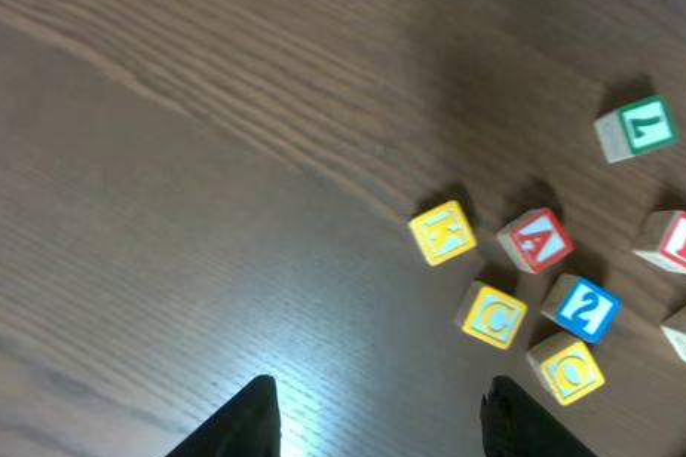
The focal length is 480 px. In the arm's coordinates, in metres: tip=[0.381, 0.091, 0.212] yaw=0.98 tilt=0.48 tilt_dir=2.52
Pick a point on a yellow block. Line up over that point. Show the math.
Yellow block: pixel (441, 230)
Spot straight below the gripper: (371, 292)
Error right in the image ≈ 0.041 m
Error up in the image ≈ 0.039 m
Image right, in the arm's axes = (cos(yaw), sin(yaw)) = (cos(0.98), sin(0.98)) = (0.557, 0.830)
Image up, in the arm's axes = (-sin(yaw), cos(yaw)) = (-0.830, 0.557)
Move = error right × image right + error up × image up = 0.041 × (0.557, 0.830) + 0.039 × (-0.830, 0.557) = (-0.010, 0.056) m
Goal = tip + move = (0.381, 0.091) + (-0.010, 0.056) = (0.371, 0.147) m
Length of the move = √((-0.010)² + 0.056²) = 0.057 m
Lined up to begin with (within 0.02 m)? 0.057 ≥ 0.02, so no
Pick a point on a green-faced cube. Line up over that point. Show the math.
Green-faced cube: pixel (636, 129)
Spot straight below the gripper: (371, 292)
Error right in the image ≈ 0.156 m
Error up in the image ≈ 0.100 m
Image right, in the arm's axes = (cos(yaw), sin(yaw)) = (cos(0.98), sin(0.98)) = (0.557, 0.830)
Image up, in the arm's axes = (-sin(yaw), cos(yaw)) = (-0.830, 0.557)
Move = error right × image right + error up × image up = 0.156 × (0.557, 0.830) + 0.100 × (-0.830, 0.557) = (0.004, 0.185) m
Goal = tip + move = (0.381, 0.091) + (0.004, 0.185) = (0.385, 0.276) m
Length of the move = √(0.004² + 0.185²) = 0.185 m
Lined up to begin with (within 0.02 m)? 0.185 ≥ 0.02, so no
